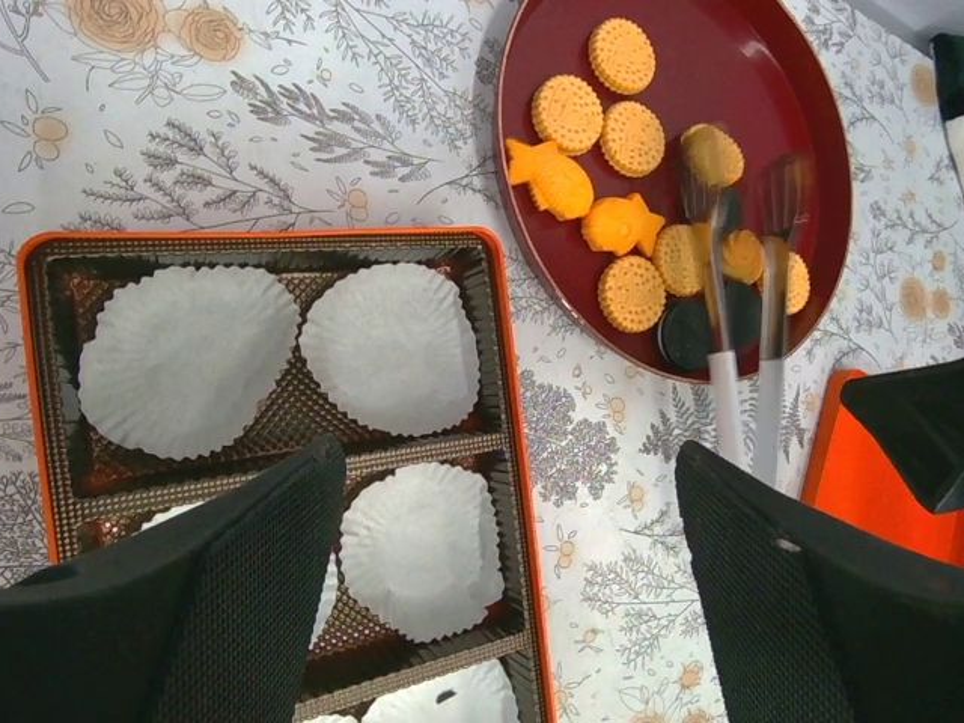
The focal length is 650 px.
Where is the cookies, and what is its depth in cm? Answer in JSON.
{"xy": [631, 139], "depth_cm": 41.5}
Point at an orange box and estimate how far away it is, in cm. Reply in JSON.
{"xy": [256, 243], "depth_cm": 28.3}
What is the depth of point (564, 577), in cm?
39.7
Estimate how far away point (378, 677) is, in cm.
30.0
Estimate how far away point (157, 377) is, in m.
0.290
